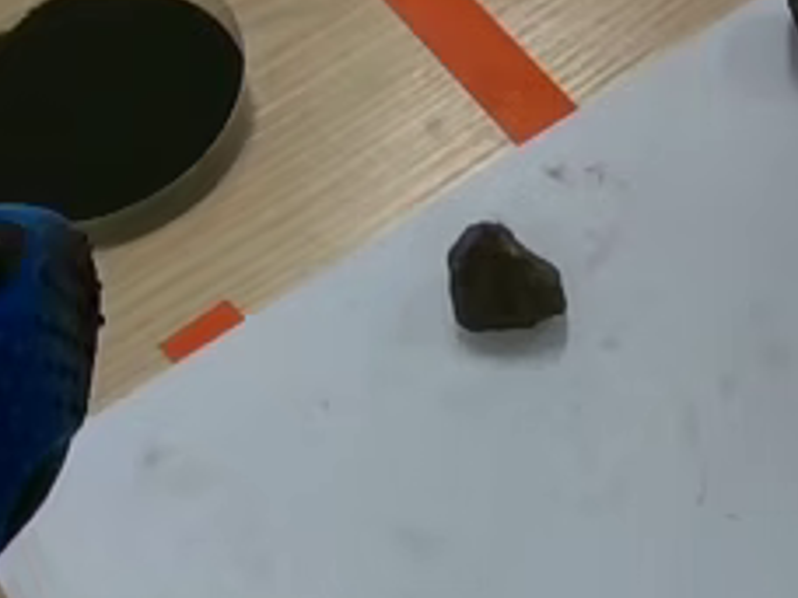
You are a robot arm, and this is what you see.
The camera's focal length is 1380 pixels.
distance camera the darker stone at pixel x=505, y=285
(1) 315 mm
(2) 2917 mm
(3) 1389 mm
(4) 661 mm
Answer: 1
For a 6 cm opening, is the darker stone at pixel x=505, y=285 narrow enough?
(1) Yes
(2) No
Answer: 1
